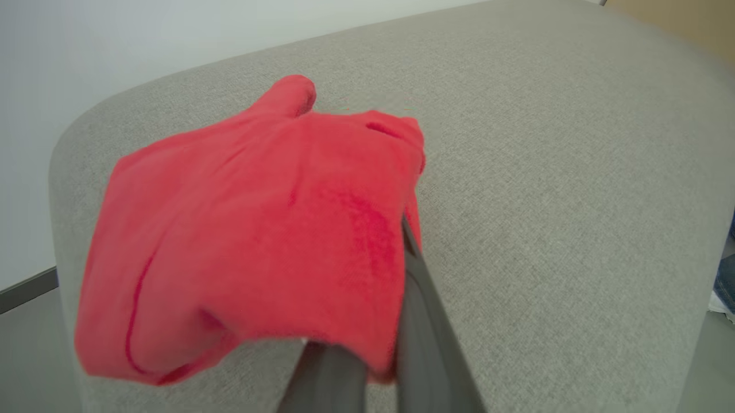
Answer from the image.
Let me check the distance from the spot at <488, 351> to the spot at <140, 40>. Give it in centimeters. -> 47.4 cm
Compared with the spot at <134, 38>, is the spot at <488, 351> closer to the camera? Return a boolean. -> true
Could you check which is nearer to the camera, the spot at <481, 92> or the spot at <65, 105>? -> the spot at <481, 92>
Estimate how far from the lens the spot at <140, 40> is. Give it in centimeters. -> 31.9 cm
